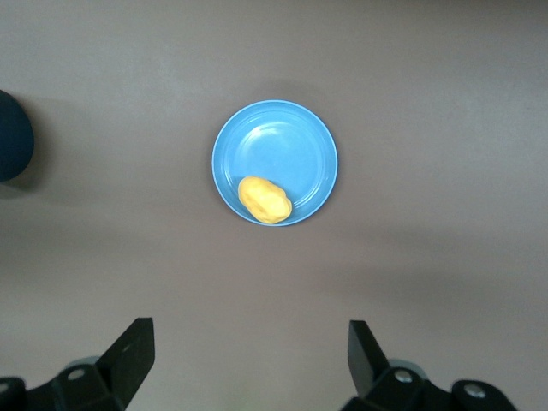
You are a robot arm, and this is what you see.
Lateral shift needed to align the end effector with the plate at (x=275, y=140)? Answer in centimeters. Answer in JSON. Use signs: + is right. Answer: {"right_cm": 1.3}
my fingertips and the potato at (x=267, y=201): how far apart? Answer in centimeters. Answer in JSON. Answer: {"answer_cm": 34.8}
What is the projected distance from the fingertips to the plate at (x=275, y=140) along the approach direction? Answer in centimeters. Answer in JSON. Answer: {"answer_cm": 38.7}
